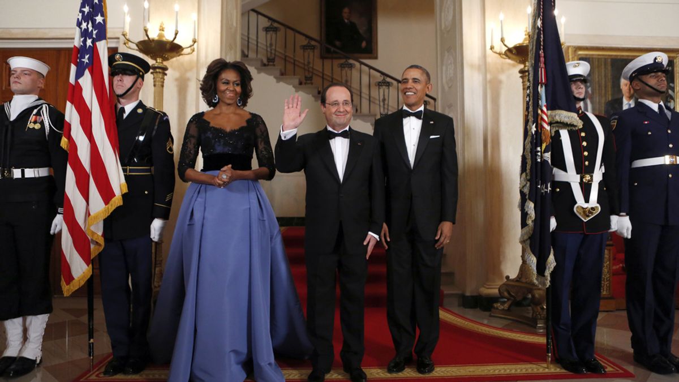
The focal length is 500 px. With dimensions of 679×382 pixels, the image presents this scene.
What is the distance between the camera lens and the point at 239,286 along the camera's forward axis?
2867 millimetres

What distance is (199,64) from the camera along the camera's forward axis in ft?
15.3

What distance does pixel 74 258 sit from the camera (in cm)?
314

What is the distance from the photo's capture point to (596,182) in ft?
10.3

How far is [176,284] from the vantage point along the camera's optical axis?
3.00 metres

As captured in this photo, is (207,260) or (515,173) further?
(515,173)

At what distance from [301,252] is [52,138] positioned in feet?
9.26

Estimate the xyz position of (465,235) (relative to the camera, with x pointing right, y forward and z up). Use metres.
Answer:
(1.24, 4.92, -0.44)

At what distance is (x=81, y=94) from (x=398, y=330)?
2.51 meters

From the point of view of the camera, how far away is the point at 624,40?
531cm

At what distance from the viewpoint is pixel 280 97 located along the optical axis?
7191 millimetres

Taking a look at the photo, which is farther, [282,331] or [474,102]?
[474,102]

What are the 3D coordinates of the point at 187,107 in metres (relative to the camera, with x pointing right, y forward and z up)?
(-1.41, 4.64, 0.77)

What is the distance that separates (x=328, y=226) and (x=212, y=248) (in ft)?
2.20

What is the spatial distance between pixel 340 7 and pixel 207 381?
313 inches

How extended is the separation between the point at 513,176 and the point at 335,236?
8.72 feet

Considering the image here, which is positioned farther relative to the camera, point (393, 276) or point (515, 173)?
point (515, 173)

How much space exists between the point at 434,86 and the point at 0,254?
772 centimetres

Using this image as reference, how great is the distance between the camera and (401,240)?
3.12 metres

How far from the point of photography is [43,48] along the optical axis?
17.5ft

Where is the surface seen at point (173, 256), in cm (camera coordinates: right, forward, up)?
(-98, 297, -39)
